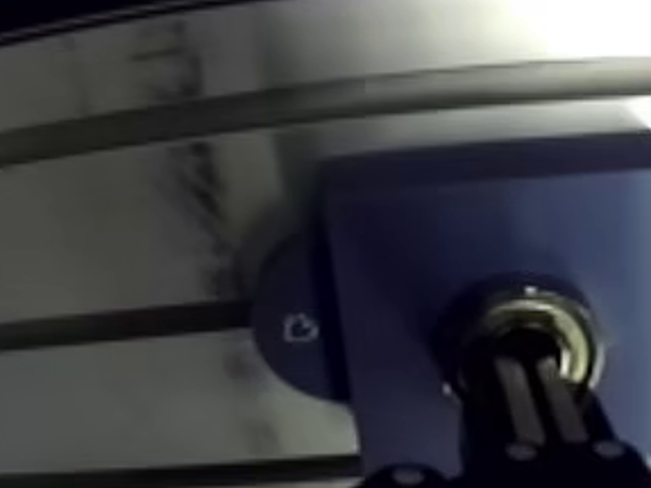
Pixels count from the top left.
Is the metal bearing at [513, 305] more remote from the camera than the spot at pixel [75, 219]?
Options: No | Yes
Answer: No
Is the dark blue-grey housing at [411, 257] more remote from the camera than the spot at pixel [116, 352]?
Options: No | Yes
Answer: No
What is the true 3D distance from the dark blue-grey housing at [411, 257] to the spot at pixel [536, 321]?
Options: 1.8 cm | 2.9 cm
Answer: 2.9 cm
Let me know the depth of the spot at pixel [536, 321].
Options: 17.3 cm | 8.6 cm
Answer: 17.3 cm
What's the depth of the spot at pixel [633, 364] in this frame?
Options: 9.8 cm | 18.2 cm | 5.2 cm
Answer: 18.2 cm
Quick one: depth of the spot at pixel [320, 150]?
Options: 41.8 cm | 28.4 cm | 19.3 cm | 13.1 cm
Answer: 19.3 cm
